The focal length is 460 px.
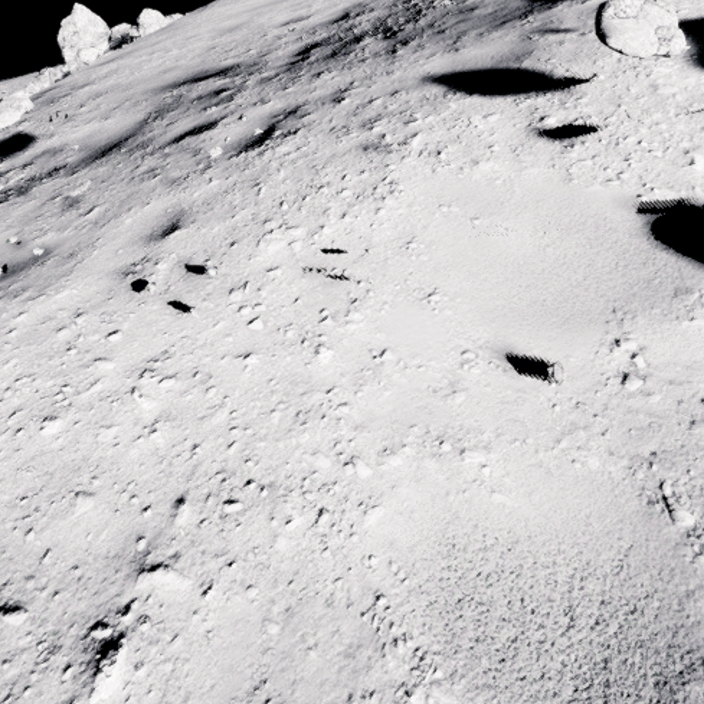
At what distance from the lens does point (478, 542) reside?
150cm

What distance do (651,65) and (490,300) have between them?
8.18ft

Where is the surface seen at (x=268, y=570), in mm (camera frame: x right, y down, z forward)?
(-271, 698, 1488)

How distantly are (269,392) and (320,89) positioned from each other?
3727mm

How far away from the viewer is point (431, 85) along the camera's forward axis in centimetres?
385

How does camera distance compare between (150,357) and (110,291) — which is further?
(110,291)

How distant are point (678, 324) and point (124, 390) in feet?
8.14

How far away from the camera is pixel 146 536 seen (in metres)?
1.60

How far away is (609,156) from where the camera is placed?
2.78 meters

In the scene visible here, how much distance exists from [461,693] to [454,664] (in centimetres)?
6

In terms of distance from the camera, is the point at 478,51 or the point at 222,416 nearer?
the point at 222,416

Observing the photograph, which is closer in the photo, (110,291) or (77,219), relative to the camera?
(110,291)

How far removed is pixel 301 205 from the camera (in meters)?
2.86

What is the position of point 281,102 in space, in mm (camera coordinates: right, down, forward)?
(-705, -2473, 4460)

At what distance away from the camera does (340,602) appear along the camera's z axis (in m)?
1.41

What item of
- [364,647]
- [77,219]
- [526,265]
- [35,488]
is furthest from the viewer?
[77,219]

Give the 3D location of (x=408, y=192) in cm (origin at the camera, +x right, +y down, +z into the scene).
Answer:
(34, -98, 281)

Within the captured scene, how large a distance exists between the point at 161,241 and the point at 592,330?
248 cm

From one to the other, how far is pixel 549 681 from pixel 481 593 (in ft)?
0.81

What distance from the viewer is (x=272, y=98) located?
464 centimetres

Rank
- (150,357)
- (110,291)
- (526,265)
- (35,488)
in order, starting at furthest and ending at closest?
(110,291)
(526,265)
(150,357)
(35,488)

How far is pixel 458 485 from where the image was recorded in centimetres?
164

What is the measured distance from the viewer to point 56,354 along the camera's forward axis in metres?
2.28
